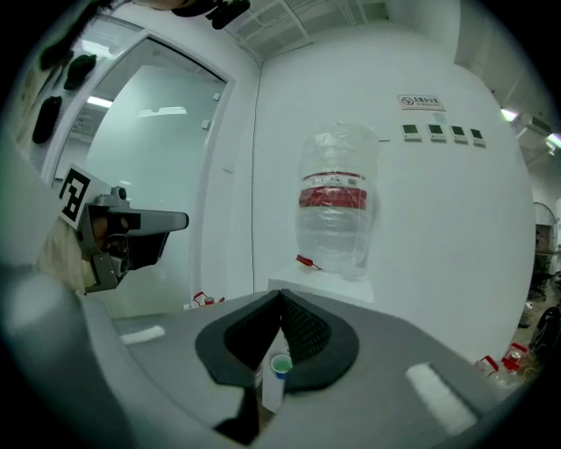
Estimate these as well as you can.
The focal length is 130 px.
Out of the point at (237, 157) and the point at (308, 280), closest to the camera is the point at (308, 280).
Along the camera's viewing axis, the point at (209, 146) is 84.0 centimetres out.
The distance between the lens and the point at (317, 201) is 37.3 centimetres.
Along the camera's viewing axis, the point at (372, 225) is 49.3 centimetres out.
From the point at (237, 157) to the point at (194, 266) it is 91.8 centimetres.
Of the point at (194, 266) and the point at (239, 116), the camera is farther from the point at (239, 116).
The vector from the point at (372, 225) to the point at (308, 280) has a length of 36.7 centimetres.
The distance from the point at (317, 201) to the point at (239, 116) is 121.4 centimetres.
